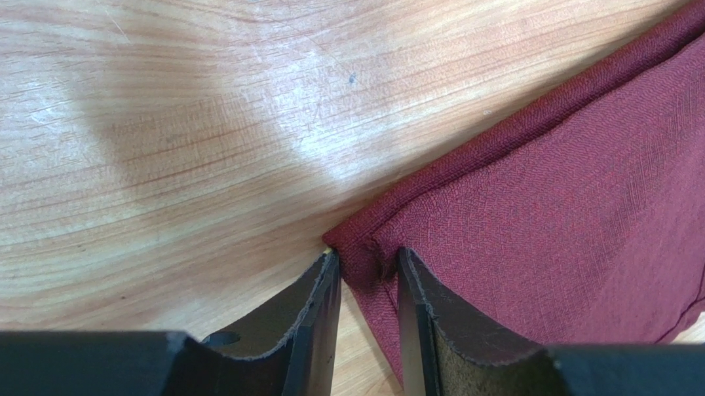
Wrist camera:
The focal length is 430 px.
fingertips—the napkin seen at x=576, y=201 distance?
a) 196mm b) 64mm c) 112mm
c
